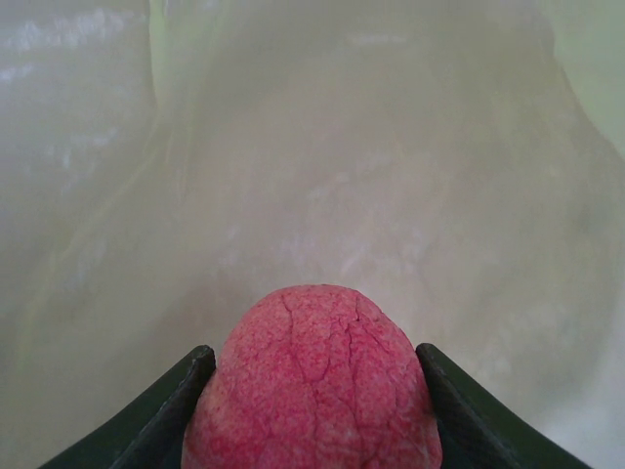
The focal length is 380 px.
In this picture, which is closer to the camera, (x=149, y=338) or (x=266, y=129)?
(x=149, y=338)

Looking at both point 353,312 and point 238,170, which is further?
point 238,170

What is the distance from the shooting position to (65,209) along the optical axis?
15.7 centimetres

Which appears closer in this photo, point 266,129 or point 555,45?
point 266,129

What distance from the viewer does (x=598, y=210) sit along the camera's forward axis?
7.31 inches

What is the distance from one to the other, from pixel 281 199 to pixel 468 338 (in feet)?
0.33

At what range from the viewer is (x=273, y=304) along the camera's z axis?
87 mm

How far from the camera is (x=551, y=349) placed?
16.7 centimetres

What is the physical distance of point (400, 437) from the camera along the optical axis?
69 mm

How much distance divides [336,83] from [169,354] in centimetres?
14.2

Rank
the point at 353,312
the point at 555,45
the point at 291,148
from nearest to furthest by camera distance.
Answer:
the point at 353,312
the point at 291,148
the point at 555,45

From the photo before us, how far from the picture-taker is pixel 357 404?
0.225ft

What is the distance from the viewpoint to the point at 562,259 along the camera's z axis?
177 millimetres

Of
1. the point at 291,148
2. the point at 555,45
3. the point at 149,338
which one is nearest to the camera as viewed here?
the point at 149,338

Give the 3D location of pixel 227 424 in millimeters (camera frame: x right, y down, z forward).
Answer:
(-15, 35, 69)

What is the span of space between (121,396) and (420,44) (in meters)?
0.21

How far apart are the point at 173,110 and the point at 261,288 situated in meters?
0.09

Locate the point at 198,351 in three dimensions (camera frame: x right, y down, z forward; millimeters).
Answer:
(-25, 27, 86)

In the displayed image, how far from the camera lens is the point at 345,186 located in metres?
0.17

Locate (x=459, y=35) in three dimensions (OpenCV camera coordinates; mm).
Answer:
(79, -103, 199)

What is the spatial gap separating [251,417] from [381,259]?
0.11 m

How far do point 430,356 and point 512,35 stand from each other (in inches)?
7.77

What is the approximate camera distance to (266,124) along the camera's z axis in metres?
0.17
